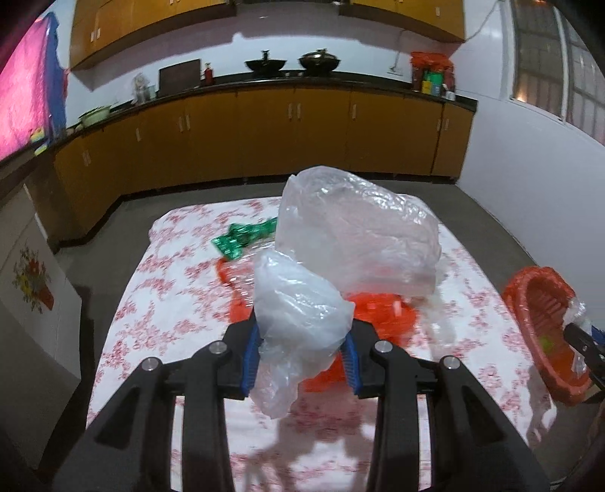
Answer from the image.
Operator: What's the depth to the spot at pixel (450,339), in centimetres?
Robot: The camera is 21.4 centimetres from the spot at pixel (450,339).
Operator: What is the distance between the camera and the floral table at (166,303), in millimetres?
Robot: 255 millimetres, roughly.
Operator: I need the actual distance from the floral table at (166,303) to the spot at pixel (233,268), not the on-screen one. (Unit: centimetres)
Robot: I get 11.6 centimetres.
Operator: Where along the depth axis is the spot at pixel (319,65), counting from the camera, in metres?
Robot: I'd say 1.282 metres.
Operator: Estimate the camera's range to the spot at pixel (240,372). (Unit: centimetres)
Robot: The spot at pixel (240,372) sits about 6.7 centimetres away.
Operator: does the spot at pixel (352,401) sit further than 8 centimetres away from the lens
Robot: yes
